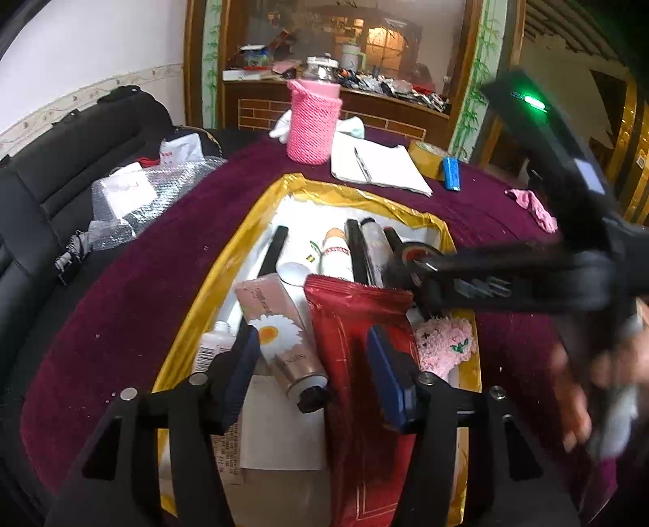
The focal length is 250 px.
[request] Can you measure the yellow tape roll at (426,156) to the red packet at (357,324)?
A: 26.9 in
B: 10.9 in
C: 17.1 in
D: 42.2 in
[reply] C
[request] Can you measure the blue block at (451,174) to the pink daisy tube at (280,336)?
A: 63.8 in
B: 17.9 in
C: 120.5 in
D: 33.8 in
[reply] B
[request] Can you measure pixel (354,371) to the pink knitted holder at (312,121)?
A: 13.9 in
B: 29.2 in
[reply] A
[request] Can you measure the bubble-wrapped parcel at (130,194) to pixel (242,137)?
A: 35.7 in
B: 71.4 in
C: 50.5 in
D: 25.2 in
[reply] D
